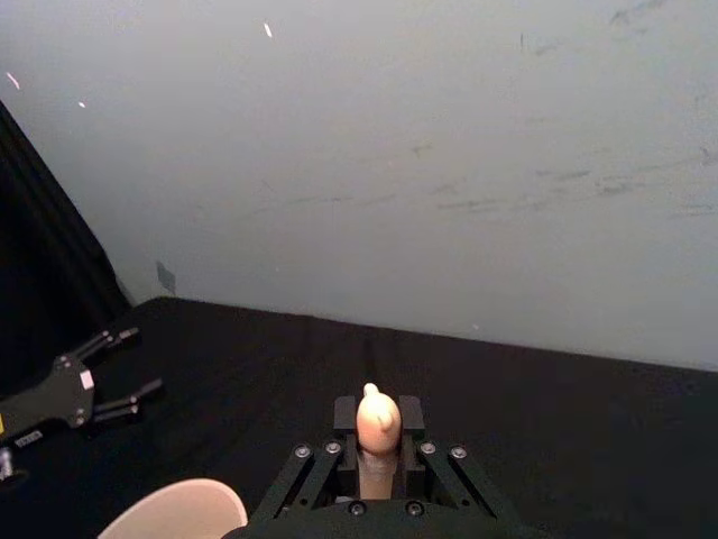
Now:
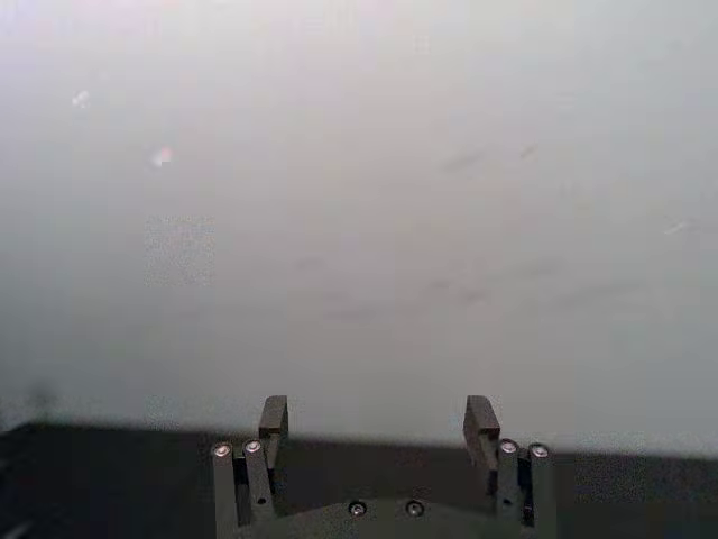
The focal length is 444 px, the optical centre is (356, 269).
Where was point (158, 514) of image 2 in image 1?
[270, 384]
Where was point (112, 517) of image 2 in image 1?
[231, 381]
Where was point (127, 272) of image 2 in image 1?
[236, 157]
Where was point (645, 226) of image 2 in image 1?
out of view
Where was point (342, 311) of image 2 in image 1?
[457, 202]
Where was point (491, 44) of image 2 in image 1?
out of view
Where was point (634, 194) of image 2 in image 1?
out of view
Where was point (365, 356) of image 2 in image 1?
[477, 252]
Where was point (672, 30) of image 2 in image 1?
out of view
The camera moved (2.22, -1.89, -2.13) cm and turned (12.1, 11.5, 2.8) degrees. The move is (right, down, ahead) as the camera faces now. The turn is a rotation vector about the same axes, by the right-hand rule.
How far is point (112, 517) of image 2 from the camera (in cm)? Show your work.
In image 1: (231, 381)
Lens distortion: small
Without the rotation = (231, 381) rotated by (-12.1, -11.5, -2.8) degrees = (120, 513)
Shift in x = 120 - 112 = 8 px, too small to triangulate
Depth ≈ 49.5 cm
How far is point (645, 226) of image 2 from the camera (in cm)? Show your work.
In image 1: out of view, so can't triangulate
Depth ≈ 32.4 cm
